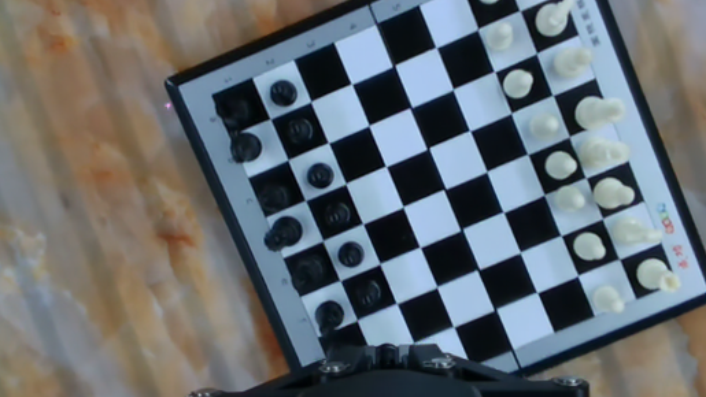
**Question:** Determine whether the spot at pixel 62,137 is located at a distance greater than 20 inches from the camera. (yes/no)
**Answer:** No.

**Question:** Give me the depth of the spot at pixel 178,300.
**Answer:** 13.4 inches.

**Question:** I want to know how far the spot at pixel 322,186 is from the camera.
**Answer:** 12.2 inches.

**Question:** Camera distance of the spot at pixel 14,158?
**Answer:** 13.4 inches.

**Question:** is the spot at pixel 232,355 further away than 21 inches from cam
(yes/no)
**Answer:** No.

